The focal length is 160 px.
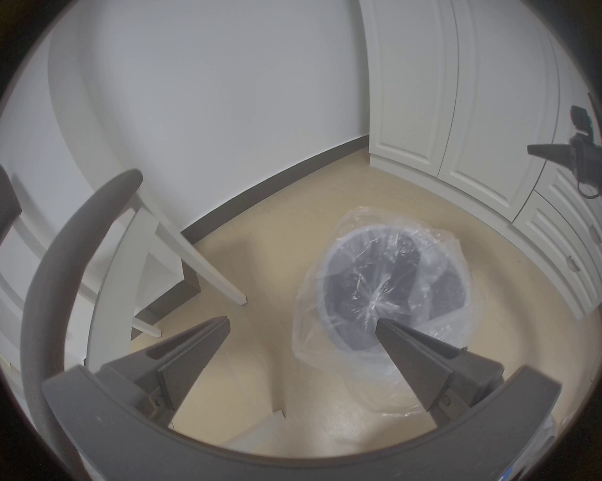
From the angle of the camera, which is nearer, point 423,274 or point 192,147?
point 423,274

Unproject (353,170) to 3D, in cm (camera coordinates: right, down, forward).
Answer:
(30.4, -41.4, 87.7)

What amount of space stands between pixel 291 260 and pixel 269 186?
1.474 feet

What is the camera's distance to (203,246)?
677mm

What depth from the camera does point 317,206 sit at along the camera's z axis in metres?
0.711

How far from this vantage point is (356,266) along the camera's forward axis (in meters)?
0.268

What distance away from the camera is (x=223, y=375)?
1.101ft

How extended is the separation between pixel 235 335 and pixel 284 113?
889 mm

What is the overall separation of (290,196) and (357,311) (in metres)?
0.662

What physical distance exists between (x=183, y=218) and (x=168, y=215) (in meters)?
0.067

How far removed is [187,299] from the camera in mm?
499

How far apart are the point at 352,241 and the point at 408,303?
143 mm

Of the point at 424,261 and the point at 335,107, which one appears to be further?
the point at 335,107

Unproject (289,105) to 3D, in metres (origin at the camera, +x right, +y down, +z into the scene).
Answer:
(-0.054, -0.622, 0.610)

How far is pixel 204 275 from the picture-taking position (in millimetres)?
330

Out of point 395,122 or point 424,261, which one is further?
point 395,122

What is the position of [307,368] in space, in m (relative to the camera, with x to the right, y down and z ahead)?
(0.015, 0.309, 0.331)

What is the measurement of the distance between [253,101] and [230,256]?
0.638 meters

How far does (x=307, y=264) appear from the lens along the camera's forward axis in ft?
1.736

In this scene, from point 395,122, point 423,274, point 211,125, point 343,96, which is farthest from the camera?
point 343,96

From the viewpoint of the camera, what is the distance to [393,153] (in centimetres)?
70.2

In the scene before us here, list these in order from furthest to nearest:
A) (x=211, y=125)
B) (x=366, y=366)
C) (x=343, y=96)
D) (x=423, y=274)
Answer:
(x=343, y=96), (x=211, y=125), (x=423, y=274), (x=366, y=366)

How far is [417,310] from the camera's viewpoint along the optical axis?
8.37 inches
